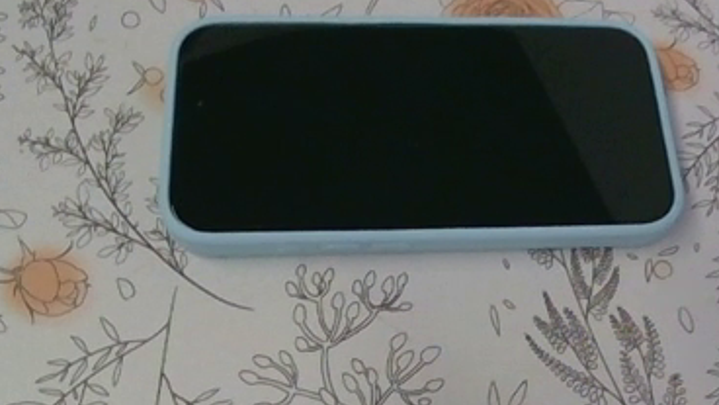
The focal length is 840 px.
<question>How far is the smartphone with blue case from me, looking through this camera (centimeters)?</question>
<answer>24.3</answer>
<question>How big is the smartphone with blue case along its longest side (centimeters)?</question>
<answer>15.1</answer>
